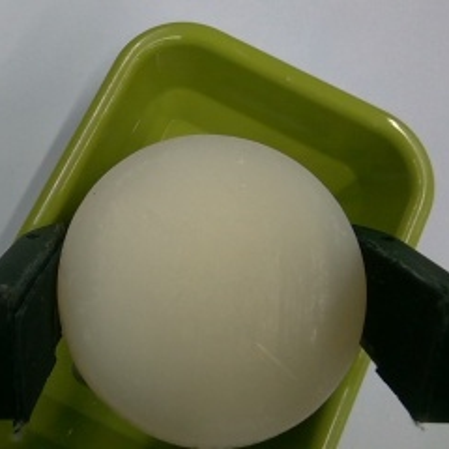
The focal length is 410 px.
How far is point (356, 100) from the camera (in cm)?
11.2
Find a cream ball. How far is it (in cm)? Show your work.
Location: (214, 287)
Edges: (58, 290), (363, 290)
Span in the image = 363 - 58 = 305 px
Real span ≈ 5.9 cm
Distance from the camera = focal length × real span / span in the image = 410 × 5.9 / 305 = 7.9 cm
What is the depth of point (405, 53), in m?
0.16
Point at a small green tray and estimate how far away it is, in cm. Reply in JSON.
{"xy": [193, 83], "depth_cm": 12.7}
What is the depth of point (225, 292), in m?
0.07
